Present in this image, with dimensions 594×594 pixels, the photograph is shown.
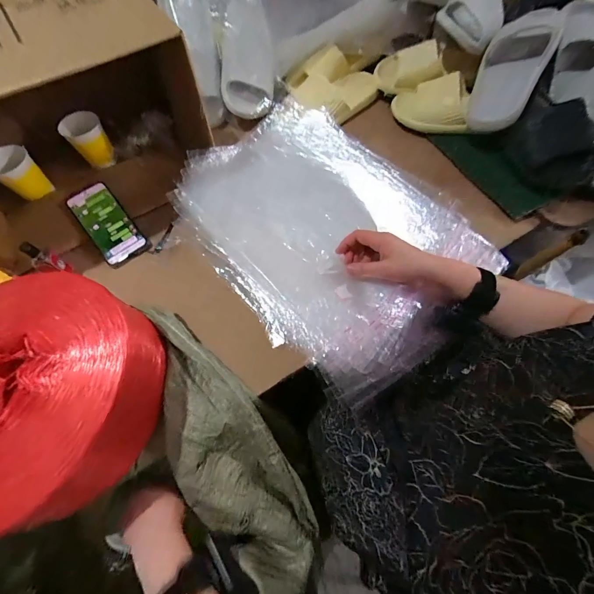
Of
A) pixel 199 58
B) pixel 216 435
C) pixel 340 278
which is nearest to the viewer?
pixel 216 435

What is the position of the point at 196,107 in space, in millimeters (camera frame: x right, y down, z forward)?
(-172, -326, 539)

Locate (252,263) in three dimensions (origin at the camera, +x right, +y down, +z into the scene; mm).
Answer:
(-68, -52, 478)

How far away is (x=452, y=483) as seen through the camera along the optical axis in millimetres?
230

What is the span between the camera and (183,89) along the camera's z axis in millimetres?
507

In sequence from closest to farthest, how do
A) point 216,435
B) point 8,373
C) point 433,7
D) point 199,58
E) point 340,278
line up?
point 8,373 < point 216,435 < point 340,278 < point 199,58 < point 433,7

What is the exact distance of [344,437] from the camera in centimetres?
53.0

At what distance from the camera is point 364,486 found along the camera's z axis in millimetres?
480

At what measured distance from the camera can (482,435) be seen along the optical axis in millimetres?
239

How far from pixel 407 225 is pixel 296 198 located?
197 mm

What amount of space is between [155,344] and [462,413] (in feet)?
1.24

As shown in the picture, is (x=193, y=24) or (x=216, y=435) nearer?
(x=216, y=435)

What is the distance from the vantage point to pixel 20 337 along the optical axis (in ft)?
1.19

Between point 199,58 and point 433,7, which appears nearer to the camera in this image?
point 199,58

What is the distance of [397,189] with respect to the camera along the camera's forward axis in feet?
1.89

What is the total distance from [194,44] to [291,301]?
1.913 ft

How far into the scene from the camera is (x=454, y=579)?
19.2cm

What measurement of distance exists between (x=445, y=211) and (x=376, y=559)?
54.7cm

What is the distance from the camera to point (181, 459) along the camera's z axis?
16.28 inches

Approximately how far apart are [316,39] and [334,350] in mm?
773

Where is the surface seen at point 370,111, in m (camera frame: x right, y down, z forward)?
(0.168, -0.420, 0.711)

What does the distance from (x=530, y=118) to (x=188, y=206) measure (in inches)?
25.89
